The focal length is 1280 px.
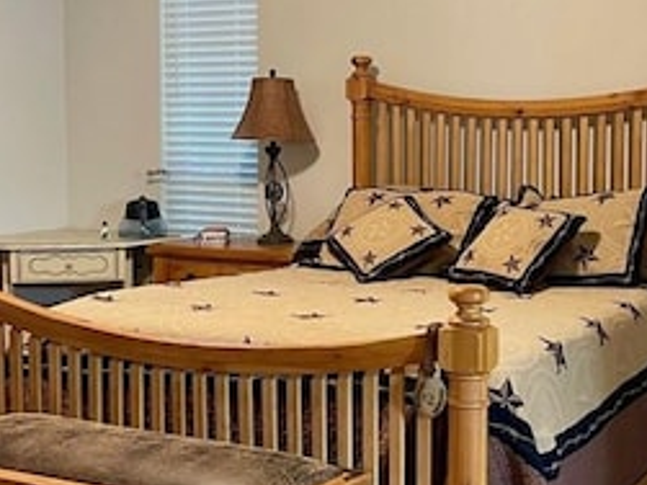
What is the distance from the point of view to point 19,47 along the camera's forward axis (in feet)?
19.6

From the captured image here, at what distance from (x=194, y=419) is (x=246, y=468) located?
0.48 metres

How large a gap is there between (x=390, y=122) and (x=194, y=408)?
7.86 feet

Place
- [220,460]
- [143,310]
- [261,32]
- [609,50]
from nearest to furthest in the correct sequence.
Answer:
1. [220,460]
2. [143,310]
3. [609,50]
4. [261,32]

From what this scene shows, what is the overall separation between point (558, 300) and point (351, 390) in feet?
3.79

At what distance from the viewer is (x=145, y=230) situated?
19.0ft

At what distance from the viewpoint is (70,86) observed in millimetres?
6220

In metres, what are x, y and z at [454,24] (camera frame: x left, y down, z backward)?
(-0.53, -0.87, -5.09)

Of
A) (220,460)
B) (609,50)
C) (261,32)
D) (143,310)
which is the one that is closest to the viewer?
(220,460)

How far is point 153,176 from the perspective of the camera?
604 centimetres

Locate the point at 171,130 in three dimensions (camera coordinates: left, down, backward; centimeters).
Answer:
(71, -52, -599)

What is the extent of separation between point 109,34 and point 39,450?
3.56m

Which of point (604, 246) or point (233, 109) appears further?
point (233, 109)

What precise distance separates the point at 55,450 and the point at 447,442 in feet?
2.81

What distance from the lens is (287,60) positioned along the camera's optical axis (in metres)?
5.57

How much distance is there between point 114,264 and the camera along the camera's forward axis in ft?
18.0

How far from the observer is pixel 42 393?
3370 millimetres

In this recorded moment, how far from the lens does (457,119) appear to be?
16.7ft

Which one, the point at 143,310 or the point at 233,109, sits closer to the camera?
the point at 143,310

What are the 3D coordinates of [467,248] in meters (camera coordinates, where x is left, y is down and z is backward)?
(-0.49, 0.02, -4.30)

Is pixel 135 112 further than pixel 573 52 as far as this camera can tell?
Yes

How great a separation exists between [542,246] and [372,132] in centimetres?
135

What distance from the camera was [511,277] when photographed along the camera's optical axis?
4.07 metres
